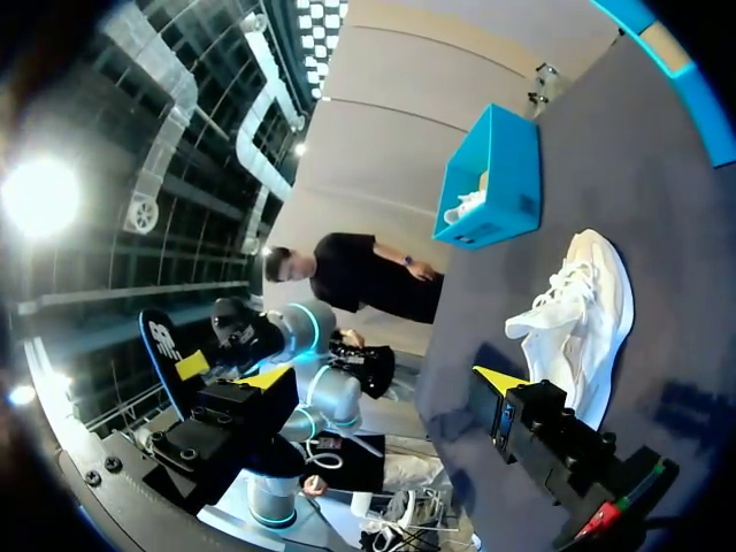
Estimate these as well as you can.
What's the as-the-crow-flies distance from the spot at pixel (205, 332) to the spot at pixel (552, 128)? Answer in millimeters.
7138

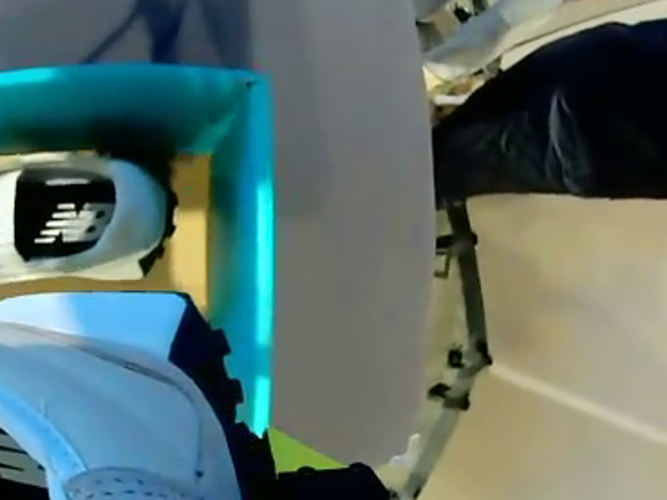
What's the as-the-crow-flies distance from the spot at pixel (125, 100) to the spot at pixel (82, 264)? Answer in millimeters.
96

